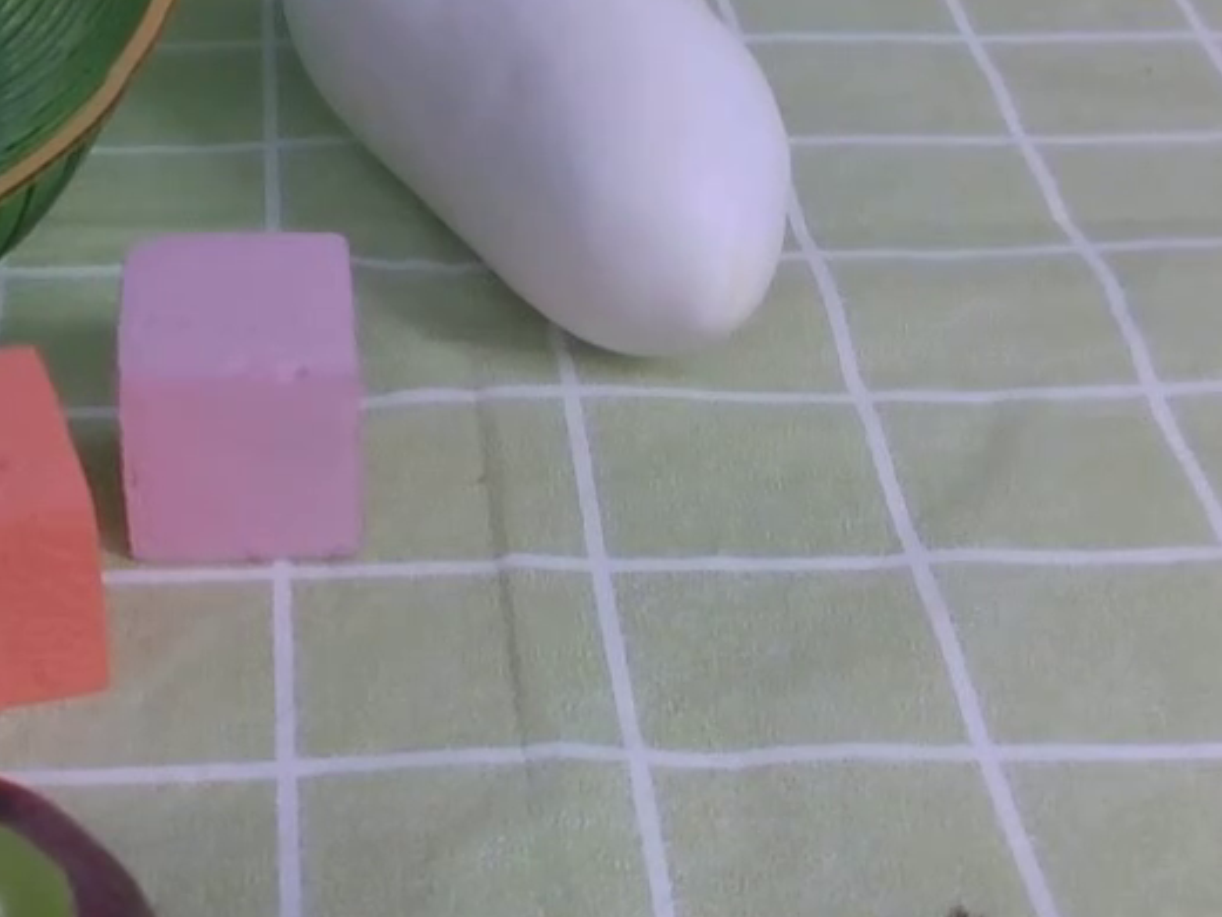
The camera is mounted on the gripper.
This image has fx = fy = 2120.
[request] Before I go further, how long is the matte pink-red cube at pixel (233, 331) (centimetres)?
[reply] 4.8 centimetres.
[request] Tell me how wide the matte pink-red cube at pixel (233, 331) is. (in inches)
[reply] 1.3 inches.
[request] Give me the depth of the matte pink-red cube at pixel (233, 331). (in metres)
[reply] 0.298 metres.
